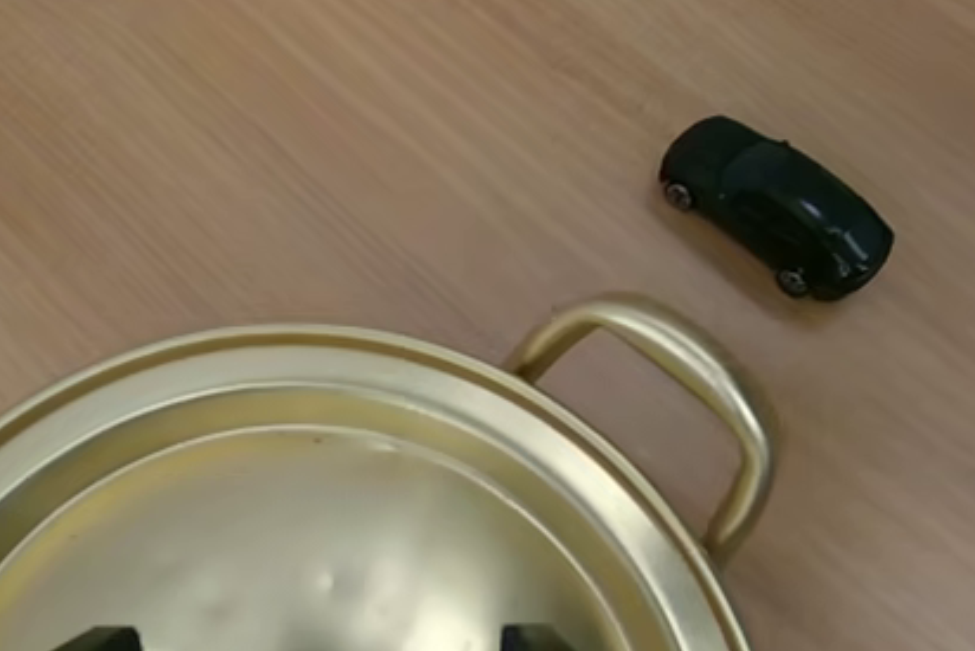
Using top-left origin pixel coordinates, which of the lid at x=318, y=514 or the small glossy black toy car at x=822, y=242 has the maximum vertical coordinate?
the lid

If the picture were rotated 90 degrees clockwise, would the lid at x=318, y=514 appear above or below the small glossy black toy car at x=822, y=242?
above

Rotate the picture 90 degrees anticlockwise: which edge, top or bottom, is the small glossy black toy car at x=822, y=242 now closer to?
top

